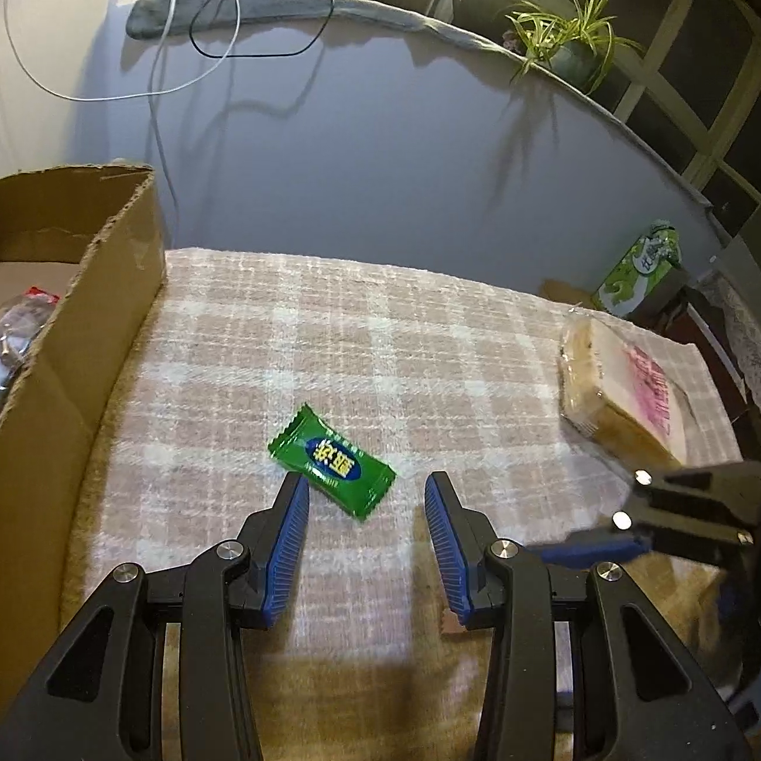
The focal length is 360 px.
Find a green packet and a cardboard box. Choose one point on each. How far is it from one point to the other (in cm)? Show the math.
Green packet: pixel (356, 479), depth ≈ 13.3 cm
Cardboard box: pixel (89, 218), depth ≈ 13.1 cm
Offset across the image ≈ 18.9 cm
Depth offset = 13.3 − 13.1 = 0.2 cm
Total distance = √(offset across the image² + depth offset²) = √(18.9² + 0.2²) = 18.9 cm
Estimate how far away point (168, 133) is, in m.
0.40
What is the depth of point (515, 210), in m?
0.61
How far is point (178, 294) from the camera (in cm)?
16.3
